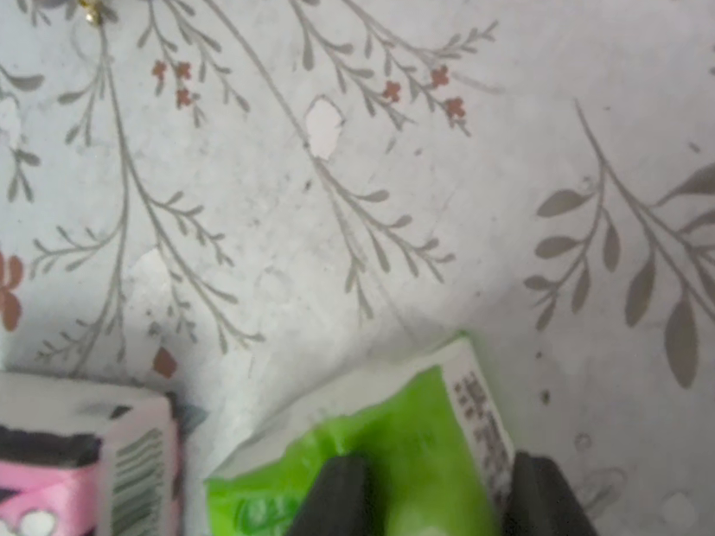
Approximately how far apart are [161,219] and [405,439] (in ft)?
0.250

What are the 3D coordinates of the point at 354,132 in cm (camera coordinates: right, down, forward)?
(0.0, -2.6, 11.8)

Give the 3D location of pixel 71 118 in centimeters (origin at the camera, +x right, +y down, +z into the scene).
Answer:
(-6.7, -3.4, 14.5)

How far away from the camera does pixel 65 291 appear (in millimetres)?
151

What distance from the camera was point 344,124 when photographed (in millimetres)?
119

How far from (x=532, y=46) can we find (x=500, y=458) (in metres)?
0.069

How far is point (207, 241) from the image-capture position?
0.134 meters

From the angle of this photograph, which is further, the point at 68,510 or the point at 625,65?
the point at 68,510

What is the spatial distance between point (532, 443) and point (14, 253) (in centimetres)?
12.8

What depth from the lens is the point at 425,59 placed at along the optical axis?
11.1 cm

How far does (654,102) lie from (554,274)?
0.035 metres

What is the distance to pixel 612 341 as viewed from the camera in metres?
0.104

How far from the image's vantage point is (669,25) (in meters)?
0.093

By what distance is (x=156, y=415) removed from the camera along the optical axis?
134 mm

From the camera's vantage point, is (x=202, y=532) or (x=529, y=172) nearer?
(x=529, y=172)

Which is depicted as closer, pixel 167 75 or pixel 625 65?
pixel 625 65

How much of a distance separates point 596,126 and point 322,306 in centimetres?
6.4

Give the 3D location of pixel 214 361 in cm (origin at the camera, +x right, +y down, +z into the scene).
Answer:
(-3.0, 1.8, 13.7)

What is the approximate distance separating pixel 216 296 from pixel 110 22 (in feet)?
0.214

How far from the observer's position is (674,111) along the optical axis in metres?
0.094

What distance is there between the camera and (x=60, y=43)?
0.472 ft
